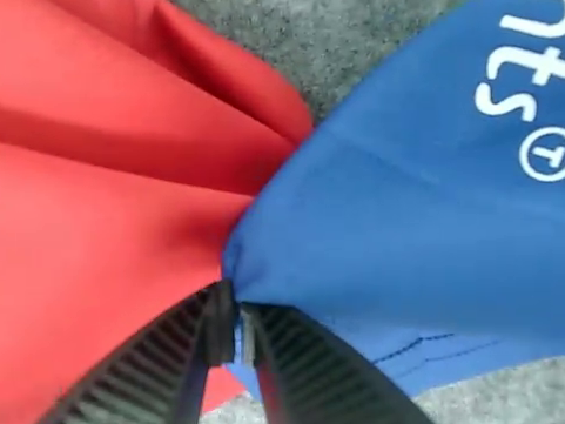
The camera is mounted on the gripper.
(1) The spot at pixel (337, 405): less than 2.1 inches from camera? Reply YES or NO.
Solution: NO.
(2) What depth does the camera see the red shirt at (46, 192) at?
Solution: Approx. 4.1 inches.
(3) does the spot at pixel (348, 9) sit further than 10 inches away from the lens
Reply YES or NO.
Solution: NO.
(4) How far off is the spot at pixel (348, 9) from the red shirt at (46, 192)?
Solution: Approx. 4.0 inches.
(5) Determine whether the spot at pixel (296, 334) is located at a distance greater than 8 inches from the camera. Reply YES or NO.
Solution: NO.
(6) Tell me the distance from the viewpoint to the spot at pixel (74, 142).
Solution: Approx. 4.3 inches.
